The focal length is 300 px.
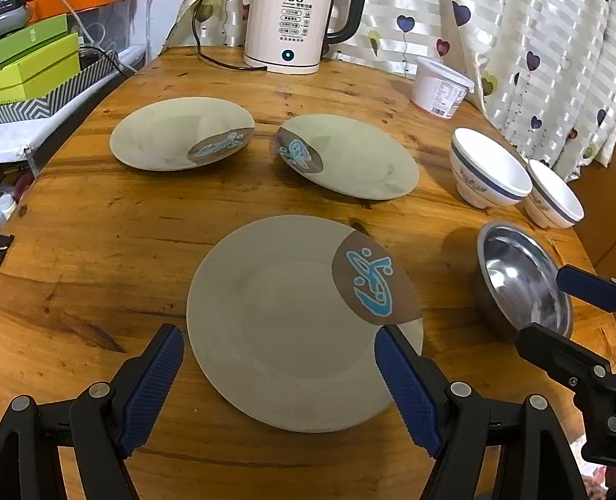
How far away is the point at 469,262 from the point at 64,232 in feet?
1.178

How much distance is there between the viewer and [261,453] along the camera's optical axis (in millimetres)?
132

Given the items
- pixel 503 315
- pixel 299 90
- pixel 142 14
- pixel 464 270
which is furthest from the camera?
pixel 142 14

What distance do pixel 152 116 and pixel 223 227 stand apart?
7.03 inches

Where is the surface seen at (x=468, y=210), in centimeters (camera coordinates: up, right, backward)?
(4.5, 18.5, -30.8)

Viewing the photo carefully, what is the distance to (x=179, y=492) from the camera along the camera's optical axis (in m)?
0.107

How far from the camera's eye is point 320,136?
310 mm

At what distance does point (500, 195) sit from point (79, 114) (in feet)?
2.015

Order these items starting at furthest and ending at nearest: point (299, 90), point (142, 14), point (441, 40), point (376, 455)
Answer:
point (441, 40) → point (142, 14) → point (299, 90) → point (376, 455)

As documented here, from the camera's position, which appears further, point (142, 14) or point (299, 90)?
point (142, 14)

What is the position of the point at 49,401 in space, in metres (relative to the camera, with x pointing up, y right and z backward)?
(-0.093, -0.152, -0.112)

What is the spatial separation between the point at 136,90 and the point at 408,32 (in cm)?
63.3

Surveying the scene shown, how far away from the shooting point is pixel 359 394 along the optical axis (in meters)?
0.156

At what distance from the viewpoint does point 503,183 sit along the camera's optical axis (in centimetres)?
25.2

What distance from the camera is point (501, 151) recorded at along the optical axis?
1.029ft

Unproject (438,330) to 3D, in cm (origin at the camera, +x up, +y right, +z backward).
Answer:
(-5.9, 9.8, -20.3)

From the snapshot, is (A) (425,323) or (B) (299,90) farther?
(B) (299,90)

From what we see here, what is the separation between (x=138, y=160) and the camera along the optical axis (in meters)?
0.230

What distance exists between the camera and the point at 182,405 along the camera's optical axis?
13.9 cm

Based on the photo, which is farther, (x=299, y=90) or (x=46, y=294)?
(x=299, y=90)

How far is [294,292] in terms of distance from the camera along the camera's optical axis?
0.195 metres

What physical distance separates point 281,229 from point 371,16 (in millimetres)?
654

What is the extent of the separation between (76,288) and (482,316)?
1.033 ft
